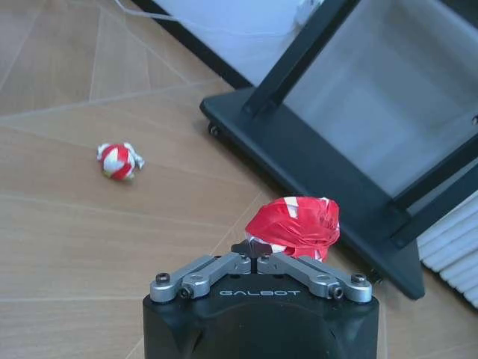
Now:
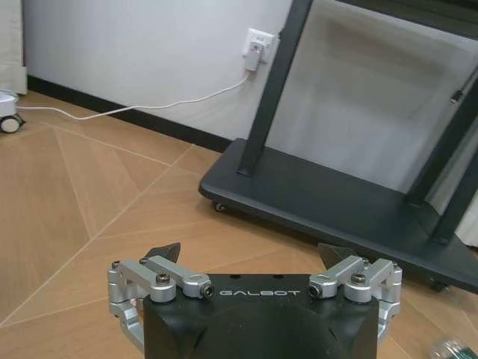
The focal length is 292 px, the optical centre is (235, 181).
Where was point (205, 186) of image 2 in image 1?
[207, 106]
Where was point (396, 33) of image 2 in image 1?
[456, 35]
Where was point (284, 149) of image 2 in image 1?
[300, 113]
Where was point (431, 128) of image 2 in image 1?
[447, 146]
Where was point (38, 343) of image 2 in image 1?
[13, 145]
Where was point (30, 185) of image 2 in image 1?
[59, 41]
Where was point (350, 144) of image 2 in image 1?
[363, 133]
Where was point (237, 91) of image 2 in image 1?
[279, 41]
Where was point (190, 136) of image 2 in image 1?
[221, 69]
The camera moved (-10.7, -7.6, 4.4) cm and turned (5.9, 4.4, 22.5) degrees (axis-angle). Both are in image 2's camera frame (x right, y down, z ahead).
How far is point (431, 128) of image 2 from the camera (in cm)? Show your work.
In image 1: (447, 146)
Lens distortion: small
Corrected for the turn = (447, 146) rotated by (-5.9, -4.4, -22.5) degrees = (390, 108)
Parallax in x = 390 - 431 = -41 px
Pixels from centre = 390 - 235 = 155 px
Depth = (focal length · move right - pixels from centre · move ahead) / parallax = (292 · (-10.7) - 155 · 4.4) / (-41) = (-3124.4 - 682) / (-41) = -3806.4 / (-41) = 92.8 cm
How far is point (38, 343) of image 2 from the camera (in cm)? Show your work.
In image 1: (13, 145)
Lens distortion: small
Corrected for the turn = (13, 145) rotated by (-5.9, -4.4, -22.5) degrees = (-17, 272)
Parallax in y = 272 - 343 = -71 px
Pixels from centre = 272 - 181 = 91 px
Depth = (focal length · move down - pixels from centre · move ahead) / parallax = (292 · (-7.6) - 91 · 4.4) / (-71) = (-2219.2 - 400.4) / (-71) = -2619.6 / (-71) = 36.9 cm
